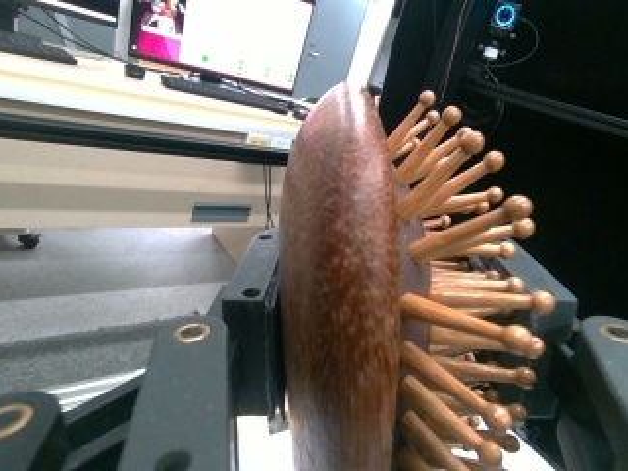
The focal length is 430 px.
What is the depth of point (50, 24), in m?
1.394
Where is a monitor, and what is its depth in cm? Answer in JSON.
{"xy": [234, 38], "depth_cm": 152.9}
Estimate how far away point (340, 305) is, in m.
0.065
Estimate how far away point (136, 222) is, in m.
1.343
